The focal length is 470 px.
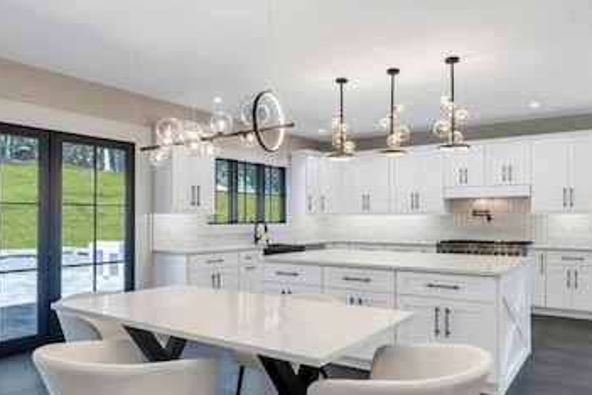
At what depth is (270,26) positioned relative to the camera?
11.4ft

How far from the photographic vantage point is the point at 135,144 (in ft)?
17.7

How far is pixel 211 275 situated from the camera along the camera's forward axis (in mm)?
5505

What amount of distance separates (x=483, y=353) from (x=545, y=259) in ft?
15.5

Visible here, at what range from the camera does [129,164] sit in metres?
5.31

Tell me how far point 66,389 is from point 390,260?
8.91ft

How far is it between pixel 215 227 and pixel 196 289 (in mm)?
3233

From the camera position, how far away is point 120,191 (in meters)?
5.22

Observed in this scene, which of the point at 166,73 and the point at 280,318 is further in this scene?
the point at 166,73

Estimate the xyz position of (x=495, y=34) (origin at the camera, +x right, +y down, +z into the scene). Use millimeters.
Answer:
(1520, -1229, 3571)

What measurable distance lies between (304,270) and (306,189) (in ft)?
11.8

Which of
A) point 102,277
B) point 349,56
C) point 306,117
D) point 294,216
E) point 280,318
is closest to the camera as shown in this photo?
point 280,318

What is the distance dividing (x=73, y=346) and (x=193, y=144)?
4.59ft

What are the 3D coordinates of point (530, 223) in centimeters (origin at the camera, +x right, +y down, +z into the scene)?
(328, 38, 638)

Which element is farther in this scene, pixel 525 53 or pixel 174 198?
pixel 174 198

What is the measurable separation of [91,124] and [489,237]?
17.7 ft

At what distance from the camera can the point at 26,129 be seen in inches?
176

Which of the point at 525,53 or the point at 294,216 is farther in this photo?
the point at 294,216

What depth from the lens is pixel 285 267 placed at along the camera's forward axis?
4.15 m

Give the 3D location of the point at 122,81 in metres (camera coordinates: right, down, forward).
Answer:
(-1.79, -1.18, 5.05)

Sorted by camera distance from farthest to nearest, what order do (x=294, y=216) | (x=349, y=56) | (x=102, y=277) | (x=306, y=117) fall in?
(x=294, y=216) > (x=306, y=117) > (x=102, y=277) > (x=349, y=56)

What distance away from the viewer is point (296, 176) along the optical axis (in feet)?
25.1

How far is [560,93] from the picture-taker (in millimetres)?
5205
